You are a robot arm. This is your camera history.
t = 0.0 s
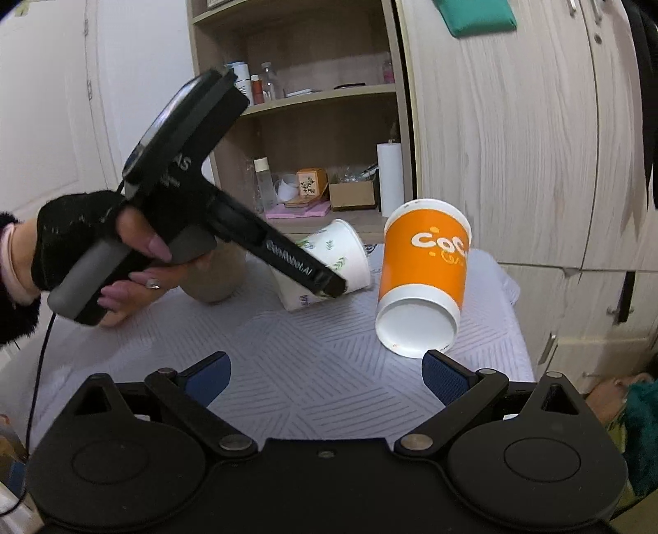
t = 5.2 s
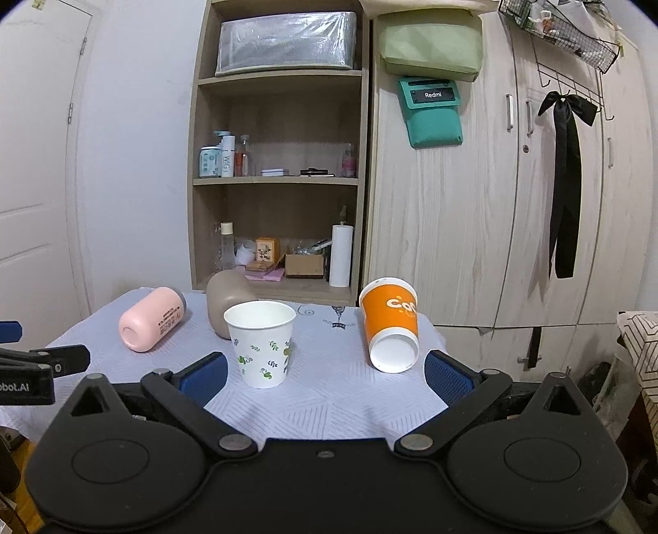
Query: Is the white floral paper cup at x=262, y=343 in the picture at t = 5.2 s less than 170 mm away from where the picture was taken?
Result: No.
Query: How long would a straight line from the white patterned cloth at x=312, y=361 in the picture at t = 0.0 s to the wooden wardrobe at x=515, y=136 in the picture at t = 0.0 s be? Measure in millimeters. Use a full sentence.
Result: The wooden wardrobe at x=515, y=136 in the picture at t = 0.0 s lies at a distance from the white patterned cloth at x=312, y=361 in the picture at t = 0.0 s of about 536 mm.
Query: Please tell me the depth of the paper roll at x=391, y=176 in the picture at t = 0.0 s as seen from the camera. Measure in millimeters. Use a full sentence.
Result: The distance between the lens and the paper roll at x=391, y=176 in the picture at t = 0.0 s is 683 mm.
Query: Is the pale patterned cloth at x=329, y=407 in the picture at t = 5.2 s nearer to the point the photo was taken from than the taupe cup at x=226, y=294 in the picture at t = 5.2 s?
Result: Yes.
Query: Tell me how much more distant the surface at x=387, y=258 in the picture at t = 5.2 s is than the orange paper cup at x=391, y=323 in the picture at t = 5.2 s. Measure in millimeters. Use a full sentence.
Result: The surface at x=387, y=258 in the picture at t = 5.2 s is more remote from the camera than the orange paper cup at x=391, y=323 in the picture at t = 5.2 s by 389 mm.
